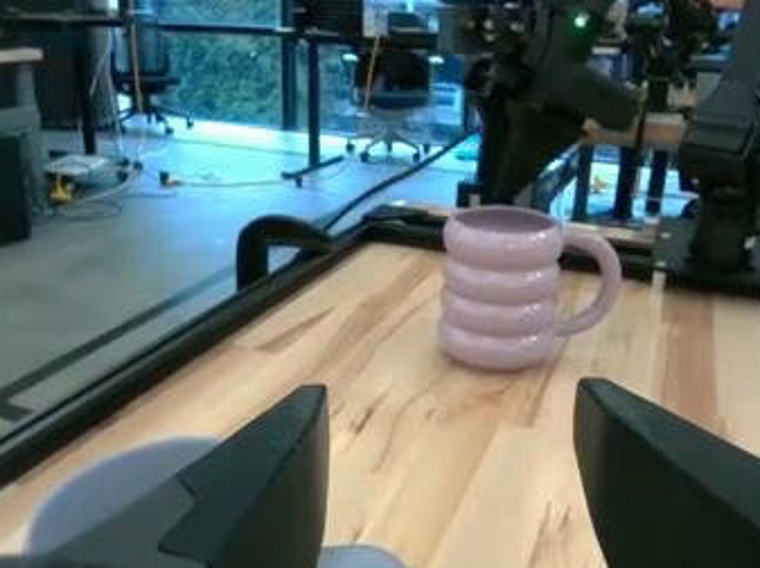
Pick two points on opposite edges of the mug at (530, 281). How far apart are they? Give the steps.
Physical size ≈ 11.4 cm
Edges: (527, 366), (534, 210)
Apparent size = √((534 - 527)² + (366 - 210)²) = 156 px
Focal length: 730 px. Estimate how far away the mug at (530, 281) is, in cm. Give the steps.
Depth = focal length × physical size / apparent size = 730 × 11.4 / 156 = 53.3 cm
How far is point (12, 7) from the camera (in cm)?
356.2
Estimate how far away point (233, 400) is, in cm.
48.8
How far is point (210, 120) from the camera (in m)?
5.19
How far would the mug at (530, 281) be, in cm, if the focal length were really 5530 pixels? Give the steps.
Depth = focal length × physical size / apparent size = 5530 × 11.4 / 156 = 404.1 cm
